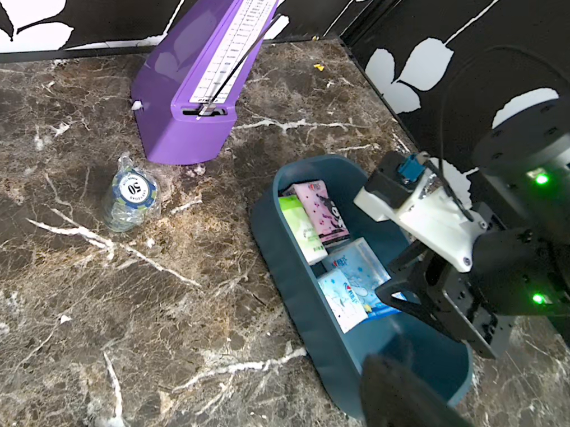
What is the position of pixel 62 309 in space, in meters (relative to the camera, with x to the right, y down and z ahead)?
(-0.178, 0.075, 0.280)

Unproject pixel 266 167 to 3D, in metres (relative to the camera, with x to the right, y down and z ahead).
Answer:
(-0.027, -0.057, 0.496)

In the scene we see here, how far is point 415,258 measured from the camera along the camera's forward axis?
35.7 centimetres

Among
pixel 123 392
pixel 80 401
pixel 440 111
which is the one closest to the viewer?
pixel 80 401

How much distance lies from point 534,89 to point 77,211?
0.71m

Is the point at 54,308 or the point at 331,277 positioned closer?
the point at 54,308

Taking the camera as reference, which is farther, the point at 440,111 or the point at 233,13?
the point at 440,111

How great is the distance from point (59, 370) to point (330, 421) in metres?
0.25

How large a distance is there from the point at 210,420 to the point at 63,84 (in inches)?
13.36

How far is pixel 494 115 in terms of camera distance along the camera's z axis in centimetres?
74.8

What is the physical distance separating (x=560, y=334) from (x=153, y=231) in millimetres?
729

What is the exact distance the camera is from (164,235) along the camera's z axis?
1.196 ft

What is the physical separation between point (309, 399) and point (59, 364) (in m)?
0.23

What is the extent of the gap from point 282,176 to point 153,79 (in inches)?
6.70

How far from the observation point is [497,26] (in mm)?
704

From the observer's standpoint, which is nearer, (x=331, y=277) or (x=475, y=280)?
(x=475, y=280)

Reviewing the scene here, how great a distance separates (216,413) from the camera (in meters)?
0.33

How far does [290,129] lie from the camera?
55.9 cm

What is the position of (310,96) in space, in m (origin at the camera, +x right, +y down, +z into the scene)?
(0.037, -0.178, 0.626)

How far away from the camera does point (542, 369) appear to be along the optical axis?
0.65 metres

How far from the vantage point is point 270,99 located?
0.56m

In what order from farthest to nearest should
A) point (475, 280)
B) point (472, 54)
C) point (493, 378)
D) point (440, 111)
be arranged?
point (440, 111) → point (472, 54) → point (493, 378) → point (475, 280)

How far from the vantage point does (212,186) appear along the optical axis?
0.43 meters
